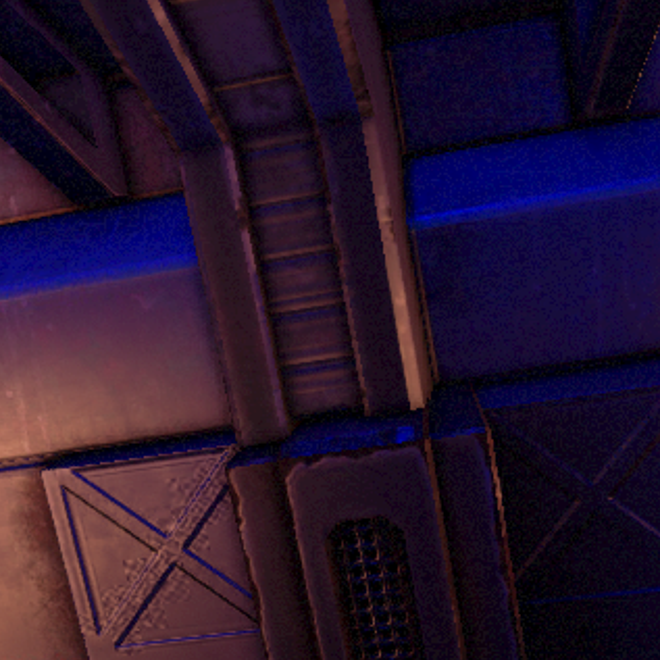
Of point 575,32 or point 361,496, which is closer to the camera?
point 361,496

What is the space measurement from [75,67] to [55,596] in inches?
42.9

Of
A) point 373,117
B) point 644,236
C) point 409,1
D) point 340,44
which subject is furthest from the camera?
point 409,1

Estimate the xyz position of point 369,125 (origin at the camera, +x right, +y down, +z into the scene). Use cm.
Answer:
(7, -32, 105)

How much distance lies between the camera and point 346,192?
1.06 metres

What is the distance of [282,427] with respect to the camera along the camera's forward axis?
1.13 metres

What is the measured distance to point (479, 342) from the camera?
1.32 m

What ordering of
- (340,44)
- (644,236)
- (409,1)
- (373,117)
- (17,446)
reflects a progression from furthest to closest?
(17,446)
(409,1)
(644,236)
(373,117)
(340,44)

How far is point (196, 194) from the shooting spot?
1111 millimetres

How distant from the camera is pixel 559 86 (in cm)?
140

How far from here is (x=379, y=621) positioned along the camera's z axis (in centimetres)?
108

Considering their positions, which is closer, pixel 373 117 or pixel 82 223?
pixel 373 117

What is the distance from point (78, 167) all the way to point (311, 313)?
56cm

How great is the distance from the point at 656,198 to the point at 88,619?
4.50 ft

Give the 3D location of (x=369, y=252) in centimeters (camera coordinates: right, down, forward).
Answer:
(7, -12, 106)

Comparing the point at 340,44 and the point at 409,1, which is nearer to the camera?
the point at 340,44

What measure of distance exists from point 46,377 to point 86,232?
0.31 meters

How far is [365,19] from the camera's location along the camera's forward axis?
115cm

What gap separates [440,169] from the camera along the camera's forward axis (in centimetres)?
141

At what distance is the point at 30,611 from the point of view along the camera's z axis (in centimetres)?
152

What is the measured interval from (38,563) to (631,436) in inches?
49.0

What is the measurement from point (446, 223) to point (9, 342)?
2.97ft

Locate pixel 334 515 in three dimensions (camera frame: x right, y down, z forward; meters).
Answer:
(0.01, 0.28, 1.01)
